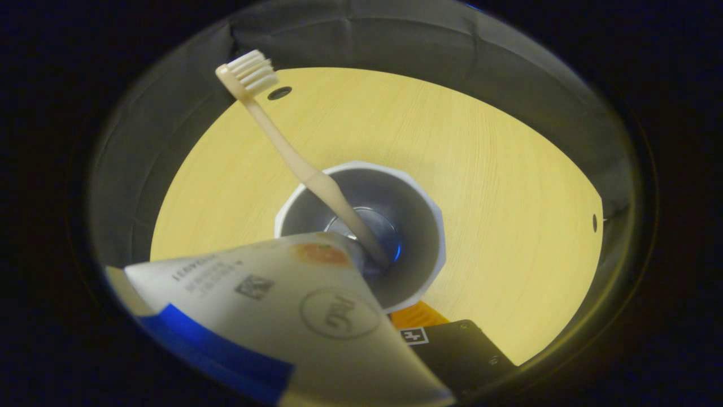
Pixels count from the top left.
Which sits in front relative to the camera, point (221, 147) or point (428, 296)? Tell me briefly.
Answer:
Looks like point (428, 296).
ok so point (322, 82) and point (475, 289), which one is further away from the camera in this shot
Tell me briefly.
Answer:
Point (322, 82) sits farther back.
Please give distance of point (428, 296) from point (505, 127). I need it in mm. Tell me briefly.
Answer:
I get 346 millimetres.
does the camera sit more than 300 millimetres from point (479, 257)
(yes/no)
Answer:
No
If you measured straight from point (475, 289) to point (465, 130) with a ruler, what would you get? I need it in mm. Tell me briefly.
Answer:
Straight line: 249 millimetres.
Tell me how far into the scene point (505, 127) sits, measured from the camera. I need it in mm. Tell me briefly.
Answer:
The camera is 227 millimetres from point (505, 127).
Point (322, 82) from point (221, 147), distance? I need it in mm. Tell me briefly.
Answer:
245 millimetres
How far away from the viewer does point (465, 130) sit? I need it in mm. Tell me briefly.
Answer:
Close to 222 millimetres.
